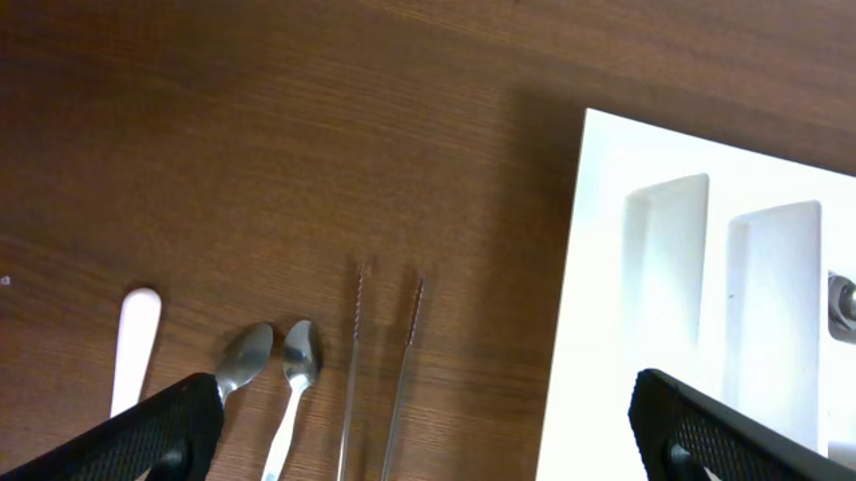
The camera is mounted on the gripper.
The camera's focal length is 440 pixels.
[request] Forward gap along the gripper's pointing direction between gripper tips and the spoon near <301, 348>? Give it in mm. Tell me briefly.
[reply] Approximately 148mm.
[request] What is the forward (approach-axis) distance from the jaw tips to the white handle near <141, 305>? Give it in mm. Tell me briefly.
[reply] The white handle near <141, 305> is 154mm ahead.
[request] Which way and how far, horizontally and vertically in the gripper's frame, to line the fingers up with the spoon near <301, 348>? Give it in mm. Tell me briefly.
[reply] Go 81mm left and 111mm down.
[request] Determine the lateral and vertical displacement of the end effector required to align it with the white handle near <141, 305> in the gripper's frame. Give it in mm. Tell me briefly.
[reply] Move the gripper 181mm left and 83mm down.
